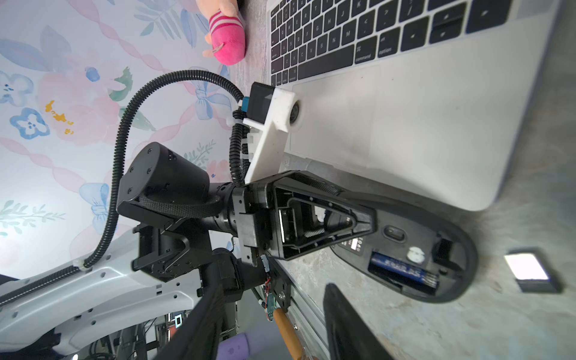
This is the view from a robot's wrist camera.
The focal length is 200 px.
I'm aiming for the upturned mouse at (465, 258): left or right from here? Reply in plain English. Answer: For alignment with the upturned mouse at (465, 258), the direction of travel is right.
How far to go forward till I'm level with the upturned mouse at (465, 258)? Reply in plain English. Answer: In the gripper's forward direction, the gap from the tips to the upturned mouse at (465, 258) measures 26 millimetres.
